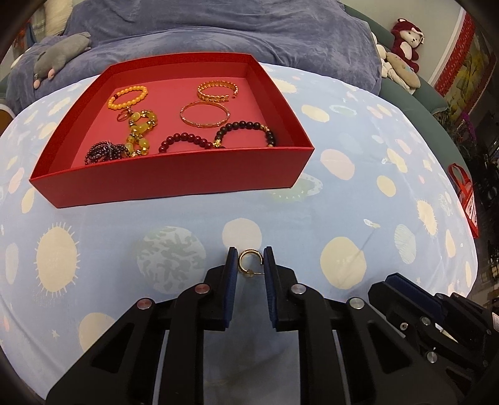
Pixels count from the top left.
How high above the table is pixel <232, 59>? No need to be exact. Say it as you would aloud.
thirty-eight millimetres

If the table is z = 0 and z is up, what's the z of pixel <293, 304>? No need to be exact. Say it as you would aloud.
fifty-five millimetres

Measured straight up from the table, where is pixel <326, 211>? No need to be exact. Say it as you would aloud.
zero millimetres

